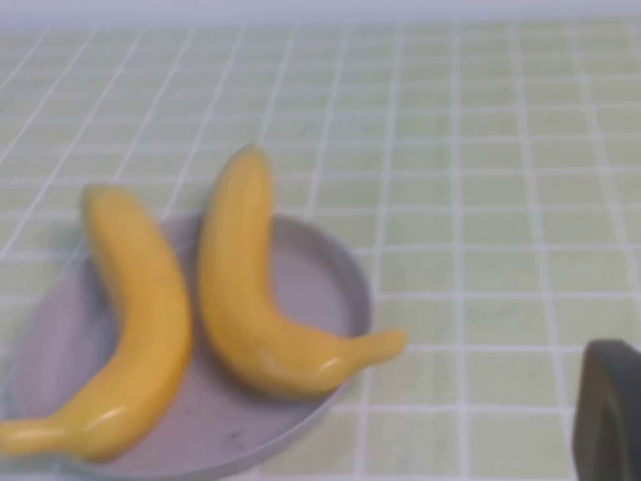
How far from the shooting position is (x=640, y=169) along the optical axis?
52.8 centimetres

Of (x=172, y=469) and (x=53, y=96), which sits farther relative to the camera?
(x=53, y=96)

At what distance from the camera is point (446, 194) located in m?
0.52

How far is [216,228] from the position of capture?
0.44 metres

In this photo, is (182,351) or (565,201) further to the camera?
(565,201)

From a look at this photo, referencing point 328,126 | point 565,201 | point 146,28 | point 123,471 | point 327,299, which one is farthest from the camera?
point 146,28

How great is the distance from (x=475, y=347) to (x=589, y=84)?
0.30m

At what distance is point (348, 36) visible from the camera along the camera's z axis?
2.333 ft

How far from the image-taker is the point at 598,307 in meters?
0.43

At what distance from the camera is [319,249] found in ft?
1.54

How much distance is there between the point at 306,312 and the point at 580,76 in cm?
33.0

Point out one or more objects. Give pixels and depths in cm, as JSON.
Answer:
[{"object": "bananas", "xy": [136, 317], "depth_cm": 39.5}, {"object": "grey plate", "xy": [313, 269], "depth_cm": 46.6}]

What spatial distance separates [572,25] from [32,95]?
466 millimetres

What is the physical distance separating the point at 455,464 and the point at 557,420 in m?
0.06

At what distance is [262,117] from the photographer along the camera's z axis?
61.3 centimetres

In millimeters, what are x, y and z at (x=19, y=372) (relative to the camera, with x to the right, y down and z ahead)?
(-153, 67, 406)

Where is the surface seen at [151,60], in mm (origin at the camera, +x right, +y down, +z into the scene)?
(-149, -158, 701)

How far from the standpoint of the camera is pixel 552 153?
54.9 centimetres
